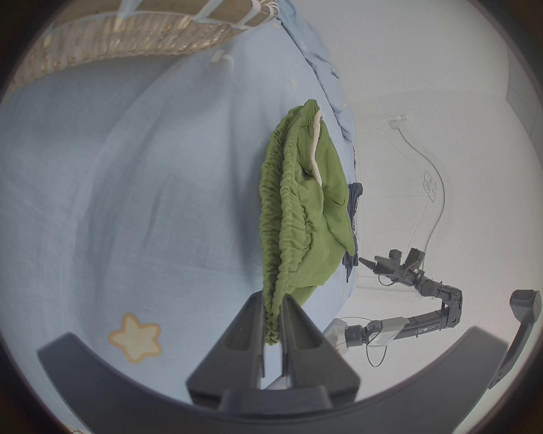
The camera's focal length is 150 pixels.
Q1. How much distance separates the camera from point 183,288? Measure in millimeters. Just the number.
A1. 88

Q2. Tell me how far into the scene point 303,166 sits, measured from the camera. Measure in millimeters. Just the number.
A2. 166

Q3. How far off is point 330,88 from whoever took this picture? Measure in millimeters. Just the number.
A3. 498

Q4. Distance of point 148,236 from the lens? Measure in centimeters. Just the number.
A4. 7.3

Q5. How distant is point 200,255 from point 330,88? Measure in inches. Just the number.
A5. 31.1

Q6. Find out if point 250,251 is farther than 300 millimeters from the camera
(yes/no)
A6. No.

